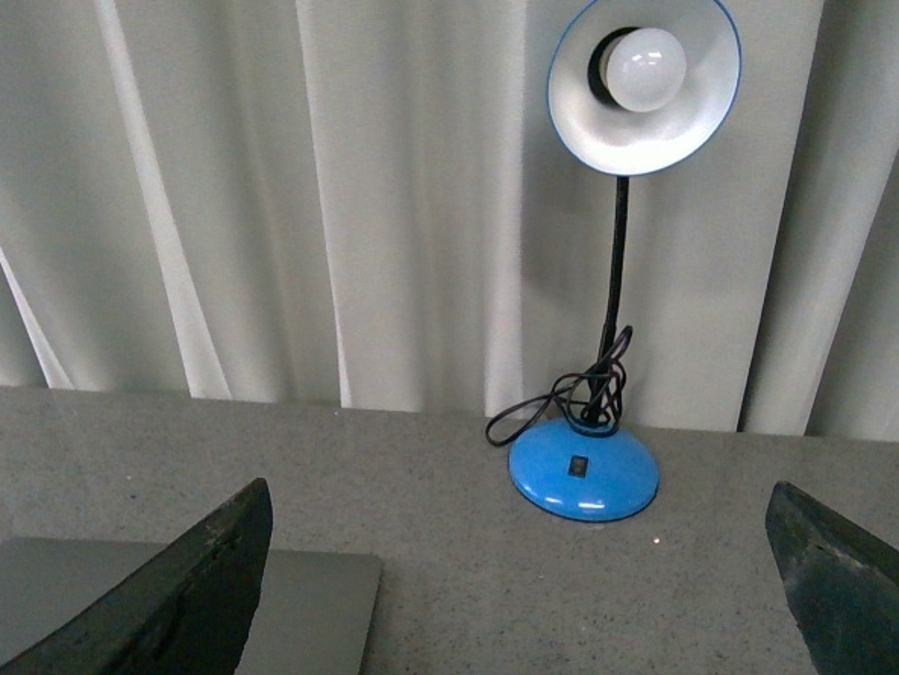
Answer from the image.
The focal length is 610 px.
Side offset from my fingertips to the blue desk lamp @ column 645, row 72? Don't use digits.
right by ten centimetres

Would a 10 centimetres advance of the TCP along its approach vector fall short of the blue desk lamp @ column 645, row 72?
yes

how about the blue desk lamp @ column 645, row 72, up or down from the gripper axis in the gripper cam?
up

